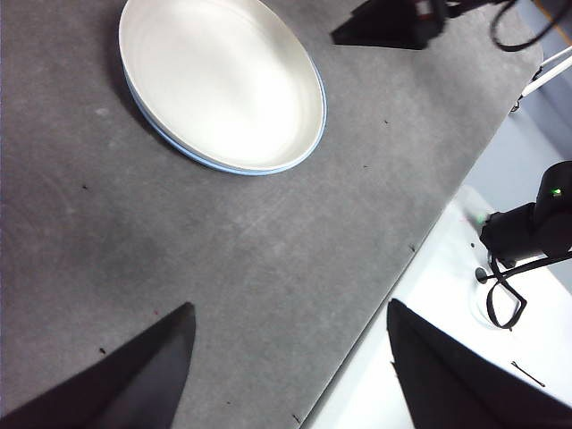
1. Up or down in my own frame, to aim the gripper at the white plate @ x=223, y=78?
Up.
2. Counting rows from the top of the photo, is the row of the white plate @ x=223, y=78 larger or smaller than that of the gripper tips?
Smaller.
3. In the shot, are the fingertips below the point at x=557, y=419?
No.
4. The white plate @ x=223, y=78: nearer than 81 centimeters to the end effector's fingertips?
Yes.
